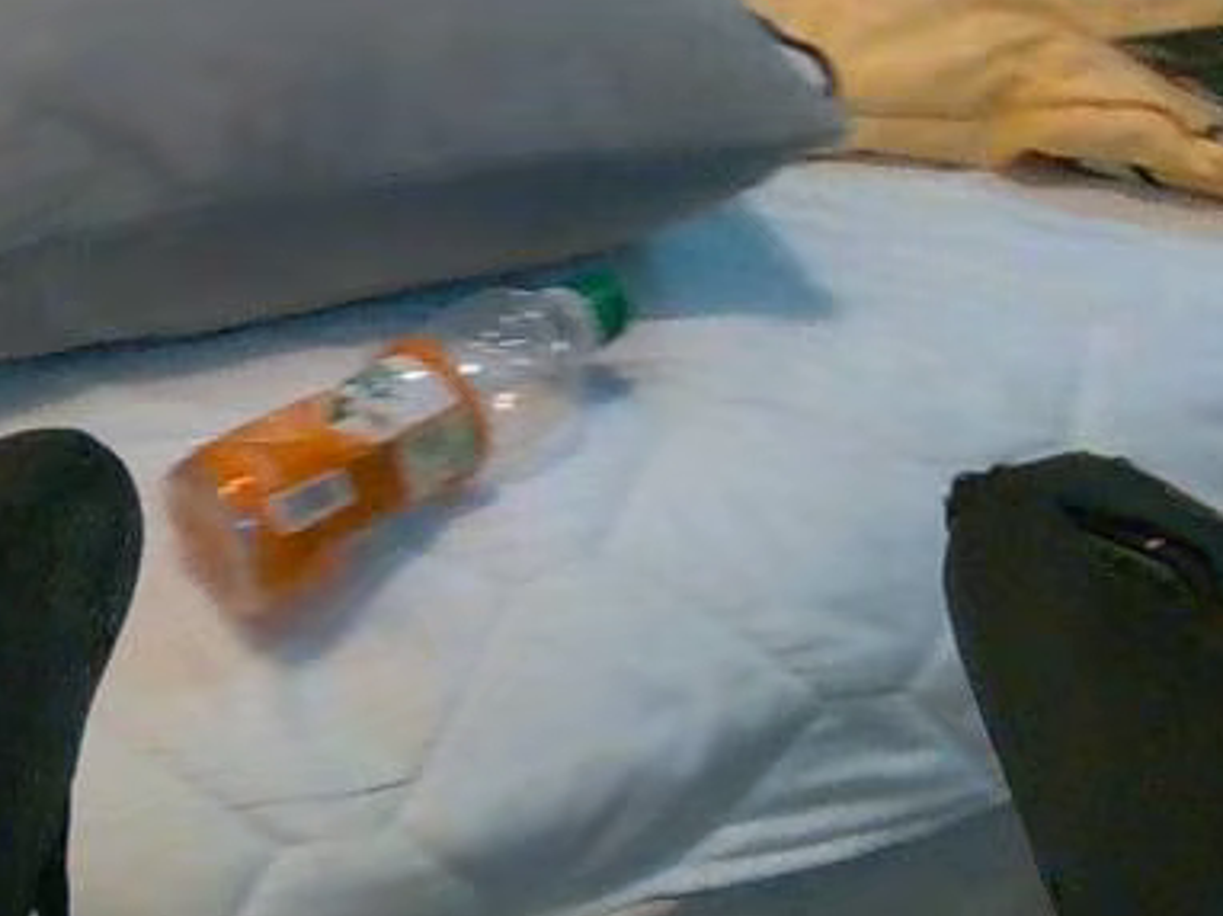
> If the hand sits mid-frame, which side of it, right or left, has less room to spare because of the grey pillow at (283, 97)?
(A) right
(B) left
B
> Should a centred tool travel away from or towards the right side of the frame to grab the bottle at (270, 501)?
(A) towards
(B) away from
B
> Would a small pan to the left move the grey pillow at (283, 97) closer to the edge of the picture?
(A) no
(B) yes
A
